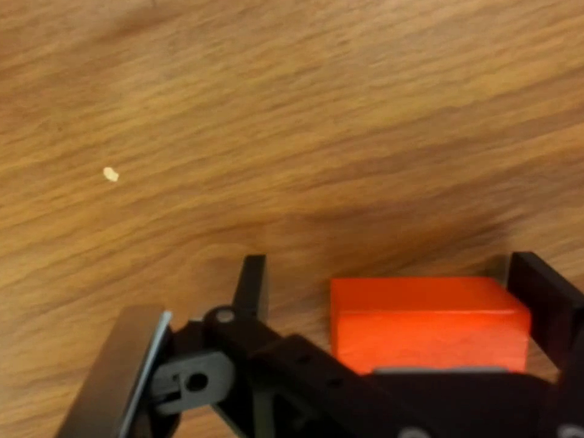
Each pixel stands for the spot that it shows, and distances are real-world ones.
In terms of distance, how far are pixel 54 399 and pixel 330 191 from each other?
13.8 centimetres

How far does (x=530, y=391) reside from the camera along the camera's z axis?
8.7 centimetres

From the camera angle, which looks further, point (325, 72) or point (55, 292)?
point (55, 292)

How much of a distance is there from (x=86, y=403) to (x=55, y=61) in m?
0.117

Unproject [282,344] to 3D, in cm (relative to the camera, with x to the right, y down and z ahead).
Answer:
(-0.2, 2.6, 9.5)

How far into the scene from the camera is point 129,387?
8.9 cm

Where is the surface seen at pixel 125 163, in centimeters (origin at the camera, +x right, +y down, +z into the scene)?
(-5.8, -2.0, 16.0)

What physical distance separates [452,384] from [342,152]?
0.089 meters

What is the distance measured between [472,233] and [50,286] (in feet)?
0.519

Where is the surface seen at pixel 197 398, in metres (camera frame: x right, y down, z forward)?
(-0.024, 0.046, 0.115)

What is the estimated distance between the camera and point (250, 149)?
0.516 ft

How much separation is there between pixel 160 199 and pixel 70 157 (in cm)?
3.4

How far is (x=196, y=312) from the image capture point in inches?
6.77

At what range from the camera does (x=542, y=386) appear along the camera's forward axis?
0.290 ft

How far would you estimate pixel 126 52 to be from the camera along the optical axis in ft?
0.498

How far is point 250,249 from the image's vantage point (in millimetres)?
166

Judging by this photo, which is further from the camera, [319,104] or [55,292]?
[55,292]

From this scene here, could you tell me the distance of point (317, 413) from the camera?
0.255 feet

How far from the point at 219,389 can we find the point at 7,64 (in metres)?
0.128

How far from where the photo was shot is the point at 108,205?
16.4 centimetres
